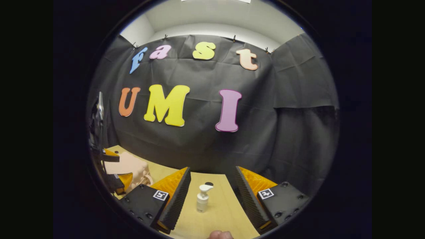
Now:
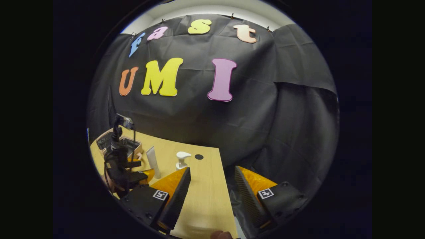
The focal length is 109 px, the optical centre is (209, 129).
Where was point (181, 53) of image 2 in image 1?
[187, 80]
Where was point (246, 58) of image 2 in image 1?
[249, 88]
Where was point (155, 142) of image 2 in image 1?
[161, 170]
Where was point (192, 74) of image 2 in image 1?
[199, 104]
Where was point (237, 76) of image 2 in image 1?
[242, 106]
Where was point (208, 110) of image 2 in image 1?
[215, 140]
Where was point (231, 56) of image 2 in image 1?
[236, 87]
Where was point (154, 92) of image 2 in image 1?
[159, 120]
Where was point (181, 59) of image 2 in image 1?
[187, 88]
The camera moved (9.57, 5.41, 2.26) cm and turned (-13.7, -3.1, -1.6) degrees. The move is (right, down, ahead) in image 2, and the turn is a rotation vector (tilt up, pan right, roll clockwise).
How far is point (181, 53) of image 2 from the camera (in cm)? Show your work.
Same point in image 1: (187, 80)
Lens distortion: too large to triangulate
Estimated depth ≈ 61.5 cm
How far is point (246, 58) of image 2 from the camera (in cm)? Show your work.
Same point in image 1: (249, 88)
Lens distortion: too large to triangulate
Estimated depth ≈ 62.2 cm
